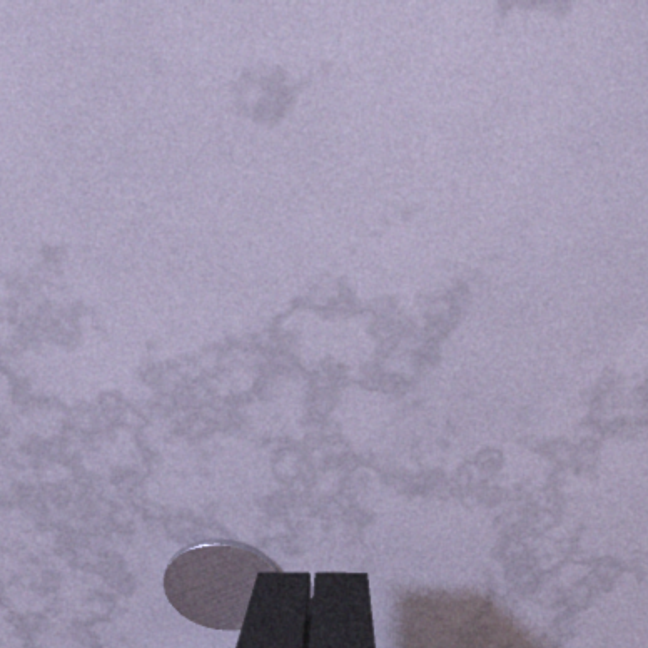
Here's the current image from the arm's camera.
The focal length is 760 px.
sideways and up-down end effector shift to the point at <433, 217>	right: 1.9 centimeters, up: 6.4 centimeters
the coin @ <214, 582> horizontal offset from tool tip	left: 2.4 centimeters
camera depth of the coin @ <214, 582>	16.3 centimeters
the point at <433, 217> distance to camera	12.2 centimeters
